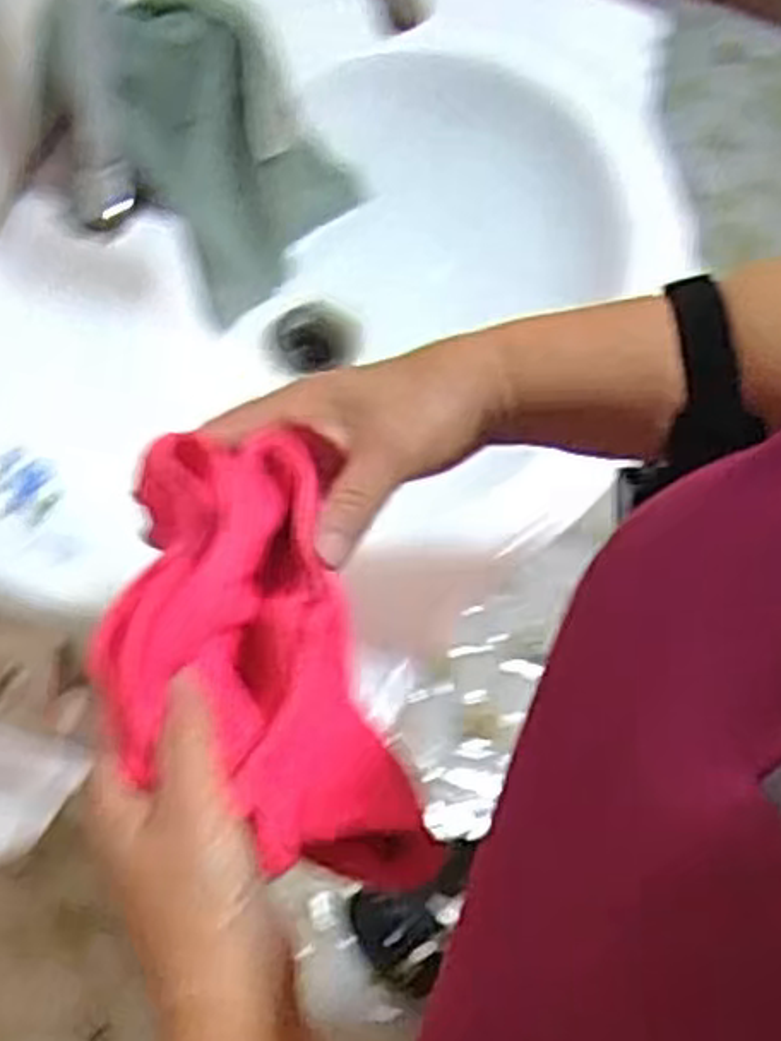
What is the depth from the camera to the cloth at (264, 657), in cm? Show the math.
Opposite edges: (177, 434), (289, 871)
True size across the view ≈ 17.1 cm
Size in pixels = √((289 − 177)² + (871 − 434)²) = 451 px
Focal length ≈ 1160 px
Distance from the camera = focal length × true size / size in pixels = 1160 × 17.1 / 451 = 44.0 cm
